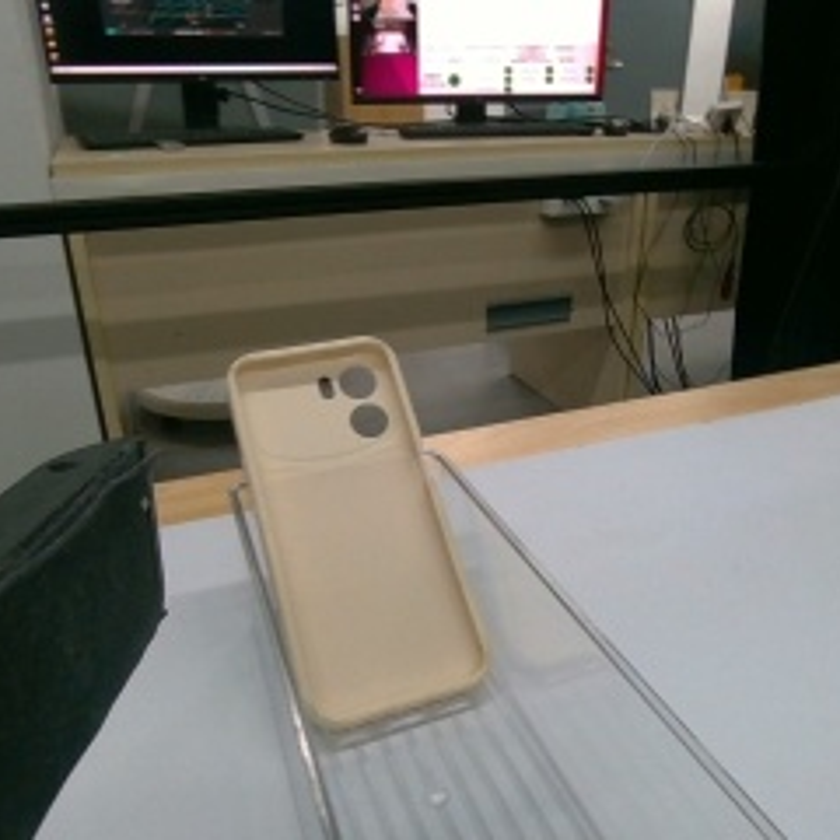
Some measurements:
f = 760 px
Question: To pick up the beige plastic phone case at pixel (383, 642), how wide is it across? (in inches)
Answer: It measures about 3.0 inches.

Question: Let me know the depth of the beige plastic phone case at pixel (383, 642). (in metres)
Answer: Estimated at 0.313 metres.

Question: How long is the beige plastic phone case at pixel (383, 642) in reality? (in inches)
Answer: Maybe 6.6 inches.

